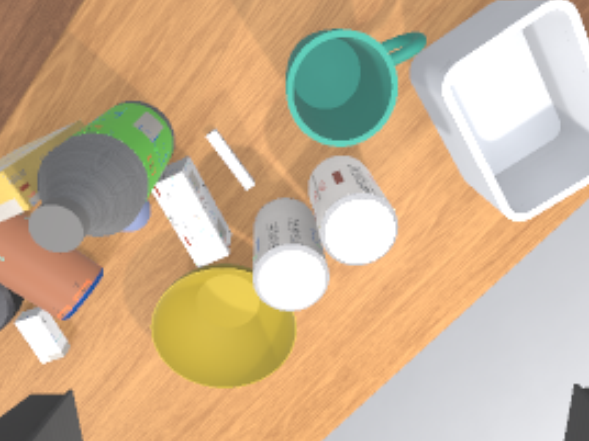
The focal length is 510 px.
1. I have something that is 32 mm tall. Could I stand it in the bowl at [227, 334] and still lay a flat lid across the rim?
yes
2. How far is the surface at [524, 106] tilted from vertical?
90°
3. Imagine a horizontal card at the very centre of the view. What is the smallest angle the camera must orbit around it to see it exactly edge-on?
68°
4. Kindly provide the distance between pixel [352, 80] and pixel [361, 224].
151 mm
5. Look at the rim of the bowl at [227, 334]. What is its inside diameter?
145 mm
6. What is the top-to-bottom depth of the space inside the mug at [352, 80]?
105 mm
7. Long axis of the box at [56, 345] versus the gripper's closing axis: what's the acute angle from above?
75°
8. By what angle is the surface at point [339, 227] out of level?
1°
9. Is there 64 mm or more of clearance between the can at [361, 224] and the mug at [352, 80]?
no
